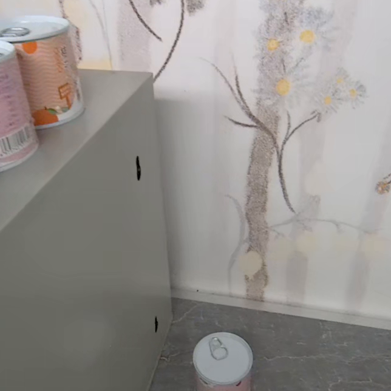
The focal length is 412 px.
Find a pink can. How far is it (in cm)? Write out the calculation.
Pixel: (222, 372)
Endpoints: (195, 373), (251, 373)
Size in the image = 251 - 195 = 56 px
Actual size ≈ 6.8 cm
Depth = focal length * actual size / size in the image = 412 * 6.8 / 56 = 50.0 cm
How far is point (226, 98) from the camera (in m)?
0.55
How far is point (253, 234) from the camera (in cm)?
65.5
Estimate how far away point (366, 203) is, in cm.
59.0
